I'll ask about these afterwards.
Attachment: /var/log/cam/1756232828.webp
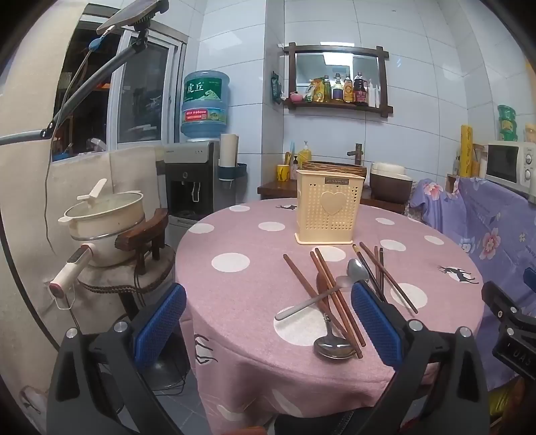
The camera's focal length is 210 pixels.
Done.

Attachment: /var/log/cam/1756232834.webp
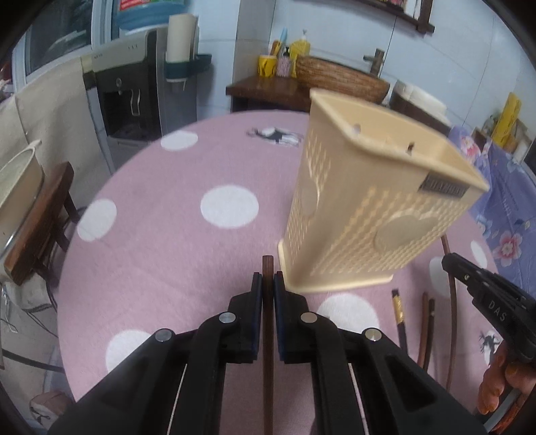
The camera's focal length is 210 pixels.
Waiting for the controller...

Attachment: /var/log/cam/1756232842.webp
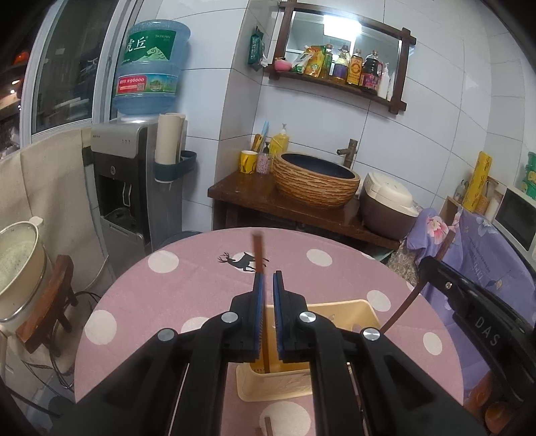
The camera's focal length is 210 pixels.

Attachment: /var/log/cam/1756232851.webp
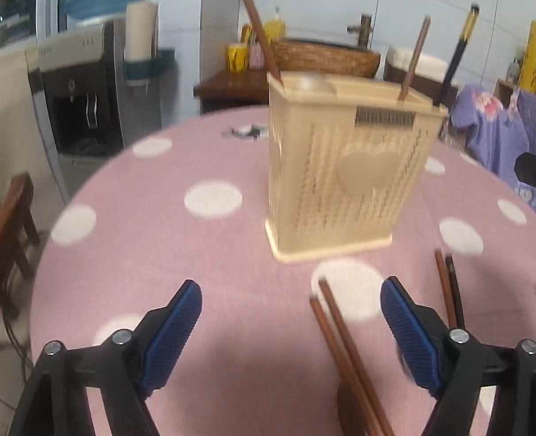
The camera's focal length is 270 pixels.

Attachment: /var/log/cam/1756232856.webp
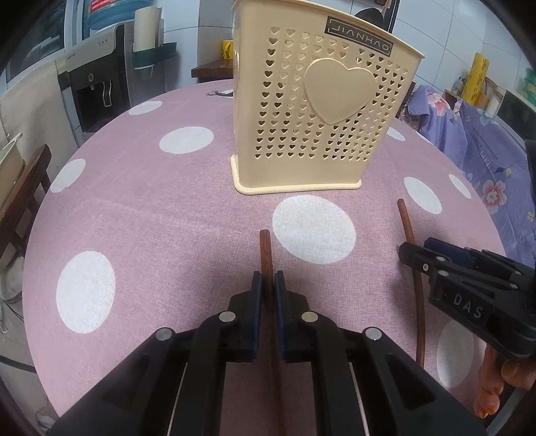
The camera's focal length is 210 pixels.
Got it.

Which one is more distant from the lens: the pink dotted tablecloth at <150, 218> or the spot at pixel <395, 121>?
the spot at pixel <395, 121>
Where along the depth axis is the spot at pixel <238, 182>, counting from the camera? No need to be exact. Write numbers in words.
eighteen centimetres
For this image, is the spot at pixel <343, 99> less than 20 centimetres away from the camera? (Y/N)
Y
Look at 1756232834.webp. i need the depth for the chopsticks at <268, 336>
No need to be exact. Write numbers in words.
eleven centimetres
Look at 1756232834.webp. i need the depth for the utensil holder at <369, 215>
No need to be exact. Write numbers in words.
ten centimetres
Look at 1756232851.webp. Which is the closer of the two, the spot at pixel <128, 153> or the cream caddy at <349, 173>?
the cream caddy at <349, 173>
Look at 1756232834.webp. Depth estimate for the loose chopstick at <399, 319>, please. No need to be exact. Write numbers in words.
seventeen centimetres
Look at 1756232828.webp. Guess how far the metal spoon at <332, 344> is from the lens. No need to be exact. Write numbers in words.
eighteen centimetres
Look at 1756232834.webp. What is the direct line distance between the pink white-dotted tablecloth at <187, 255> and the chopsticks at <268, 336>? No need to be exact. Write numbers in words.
twelve centimetres
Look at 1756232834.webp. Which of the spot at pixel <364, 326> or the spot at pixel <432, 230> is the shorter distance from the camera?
the spot at pixel <432, 230>
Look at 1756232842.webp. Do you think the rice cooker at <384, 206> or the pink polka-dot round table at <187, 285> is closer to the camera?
the pink polka-dot round table
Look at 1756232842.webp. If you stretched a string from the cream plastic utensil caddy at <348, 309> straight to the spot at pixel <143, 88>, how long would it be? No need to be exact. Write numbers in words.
eighty-one centimetres
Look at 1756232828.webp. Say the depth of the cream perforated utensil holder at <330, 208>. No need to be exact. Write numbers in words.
forty-two centimetres
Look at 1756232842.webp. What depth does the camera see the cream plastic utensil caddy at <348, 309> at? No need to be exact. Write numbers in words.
twenty-one centimetres
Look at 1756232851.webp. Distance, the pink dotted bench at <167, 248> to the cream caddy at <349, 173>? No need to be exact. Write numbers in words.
nineteen centimetres
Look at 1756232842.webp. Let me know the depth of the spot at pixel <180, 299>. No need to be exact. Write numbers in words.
thirty-three centimetres
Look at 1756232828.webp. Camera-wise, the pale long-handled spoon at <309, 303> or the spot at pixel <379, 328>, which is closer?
the spot at pixel <379, 328>
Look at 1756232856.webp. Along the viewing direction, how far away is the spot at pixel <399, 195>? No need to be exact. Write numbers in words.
twenty-one centimetres
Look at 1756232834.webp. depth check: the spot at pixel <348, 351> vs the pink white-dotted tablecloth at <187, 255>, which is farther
the pink white-dotted tablecloth at <187, 255>
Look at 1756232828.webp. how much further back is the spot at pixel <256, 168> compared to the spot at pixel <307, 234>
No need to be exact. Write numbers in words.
seventy-one centimetres
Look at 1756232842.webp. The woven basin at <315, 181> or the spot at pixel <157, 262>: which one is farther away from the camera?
the woven basin at <315, 181>
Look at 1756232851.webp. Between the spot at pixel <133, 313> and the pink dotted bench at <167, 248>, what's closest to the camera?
the spot at pixel <133, 313>
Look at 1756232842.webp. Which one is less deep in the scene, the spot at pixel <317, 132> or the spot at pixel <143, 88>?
the spot at pixel <143, 88>
